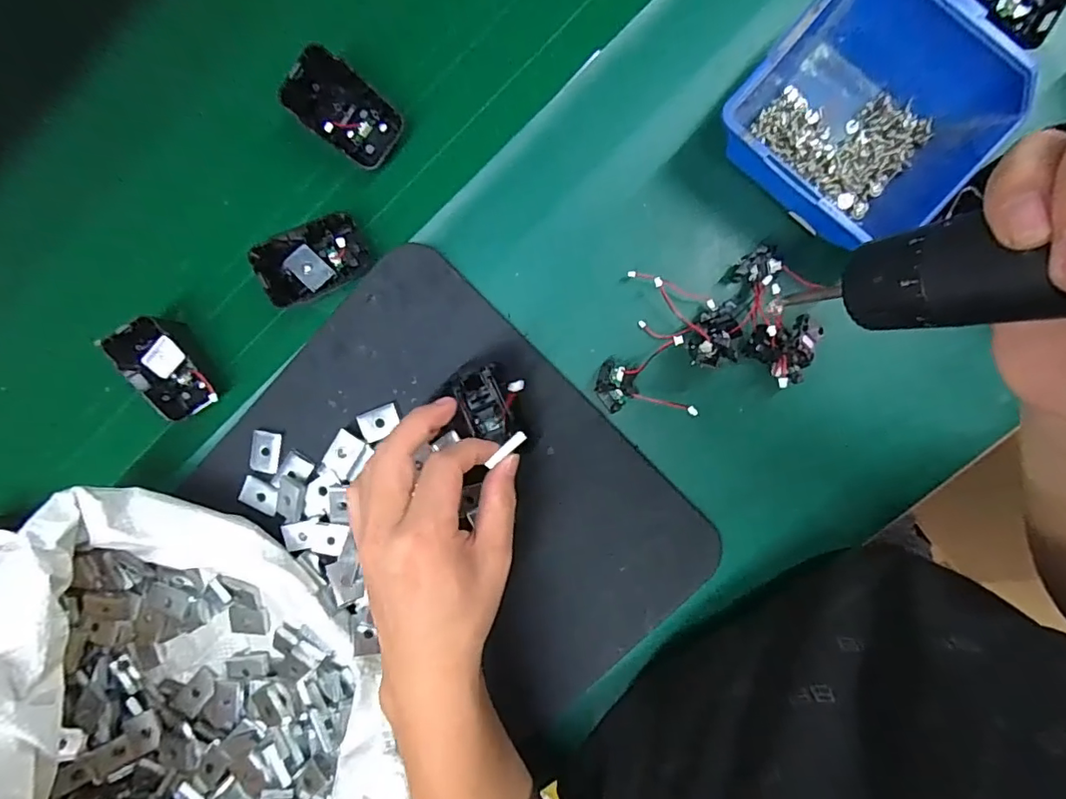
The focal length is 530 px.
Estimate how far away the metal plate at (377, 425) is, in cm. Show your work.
Edges: (360, 432), (399, 415)
Real span ≈ 2.8 cm
Span in the image = √((399 - 360)² + (432 - 415)²) = 43 px
Depth = focal length × real span / span in the image = 530 × 2.8 / 43 = 34.5 cm
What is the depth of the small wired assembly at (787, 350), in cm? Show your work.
Edges: (759, 354), (823, 327)
Real span ≈ 4.2 cm
Span in the image = √((823 - 759)² + (354 - 327)²) = 69 px
Depth = focal length × real span / span in the image = 530 × 4.2 / 69 = 32.3 cm
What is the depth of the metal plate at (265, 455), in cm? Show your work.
Edges: (269, 431), (262, 473)
Real span ≈ 3.0 cm
Span in the image = √((269 - 262)² + (473 - 431)²) = 43 px
Depth = focal length × real span / span in the image = 530 × 3.0 / 43 = 37.0 cm
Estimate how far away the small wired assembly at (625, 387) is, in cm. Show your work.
Edges: (604, 407), (695, 407)
Real span ≈ 5.9 cm
Span in the image = 695 - 604 = 91 px
Depth = focal length × real span / span in the image = 530 × 5.9 / 91 = 34.4 cm
